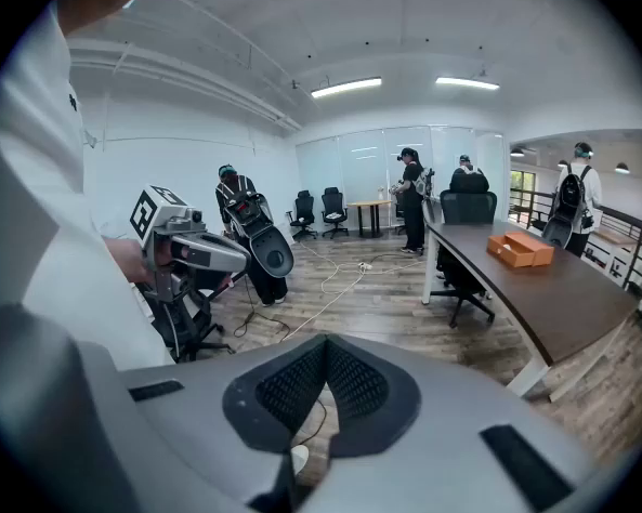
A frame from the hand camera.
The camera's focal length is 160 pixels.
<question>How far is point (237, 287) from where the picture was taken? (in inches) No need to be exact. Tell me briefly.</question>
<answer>From where the picture was taken, point (237, 287) is about 89 in away.</answer>
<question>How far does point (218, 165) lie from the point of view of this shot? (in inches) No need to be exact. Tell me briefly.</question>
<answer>Point (218, 165) sits 82 in from the camera.</answer>
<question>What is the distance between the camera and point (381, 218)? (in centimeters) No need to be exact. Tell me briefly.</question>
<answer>Relative to the camera, point (381, 218) sits at a depth of 374 cm.</answer>
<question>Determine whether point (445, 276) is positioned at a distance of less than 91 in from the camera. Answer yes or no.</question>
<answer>yes</answer>
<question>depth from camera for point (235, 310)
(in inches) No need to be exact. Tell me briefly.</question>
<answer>The camera sees point (235, 310) at a depth of 69 in.</answer>
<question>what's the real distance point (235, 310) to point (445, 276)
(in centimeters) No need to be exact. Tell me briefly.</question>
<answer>Measured in 3D, the distance from point (235, 310) to point (445, 276) is 214 cm.</answer>
